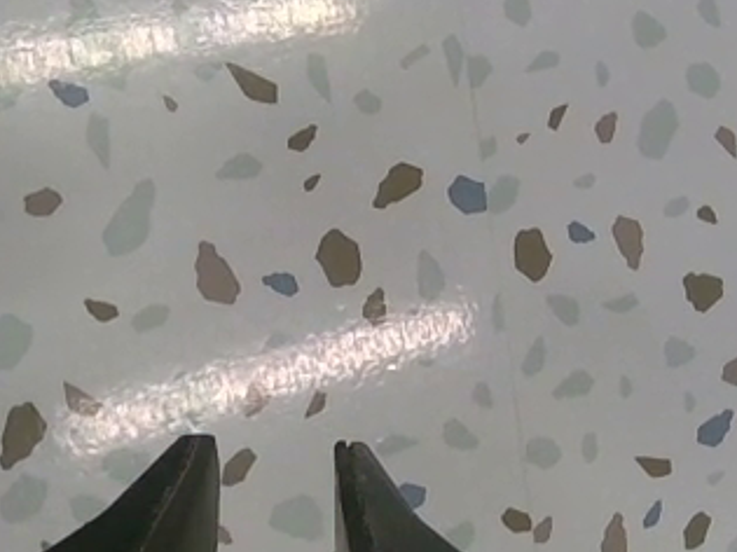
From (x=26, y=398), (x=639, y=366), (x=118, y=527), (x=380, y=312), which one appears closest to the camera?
(x=118, y=527)

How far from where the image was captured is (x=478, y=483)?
1.063ft

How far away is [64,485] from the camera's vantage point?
10.57 inches

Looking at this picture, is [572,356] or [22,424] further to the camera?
[572,356]

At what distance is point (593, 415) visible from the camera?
339 millimetres

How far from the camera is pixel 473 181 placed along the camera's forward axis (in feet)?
1.008

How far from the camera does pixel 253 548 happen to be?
295mm

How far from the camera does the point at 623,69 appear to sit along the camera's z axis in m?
0.323

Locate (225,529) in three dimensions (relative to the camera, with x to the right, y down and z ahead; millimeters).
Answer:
(-46, 82, 290)

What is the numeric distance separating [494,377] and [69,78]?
171 millimetres

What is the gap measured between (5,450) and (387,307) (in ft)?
0.414

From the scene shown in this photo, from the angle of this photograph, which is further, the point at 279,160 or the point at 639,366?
the point at 639,366

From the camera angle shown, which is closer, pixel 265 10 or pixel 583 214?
pixel 265 10

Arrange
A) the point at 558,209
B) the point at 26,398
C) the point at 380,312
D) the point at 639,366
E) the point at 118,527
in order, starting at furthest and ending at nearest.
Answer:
1. the point at 639,366
2. the point at 558,209
3. the point at 380,312
4. the point at 26,398
5. the point at 118,527

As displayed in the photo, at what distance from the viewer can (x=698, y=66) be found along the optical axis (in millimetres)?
336

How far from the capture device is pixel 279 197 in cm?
28.2

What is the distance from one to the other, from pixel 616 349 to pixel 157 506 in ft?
0.855

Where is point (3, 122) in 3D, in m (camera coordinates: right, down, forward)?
(-0.101, -0.042, 0.249)

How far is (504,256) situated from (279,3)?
0.112m

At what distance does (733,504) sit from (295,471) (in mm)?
189

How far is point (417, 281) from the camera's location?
0.304 m

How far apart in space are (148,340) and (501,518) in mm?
145

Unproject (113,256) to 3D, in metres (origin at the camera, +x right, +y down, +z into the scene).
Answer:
(-0.075, -0.006, 0.265)
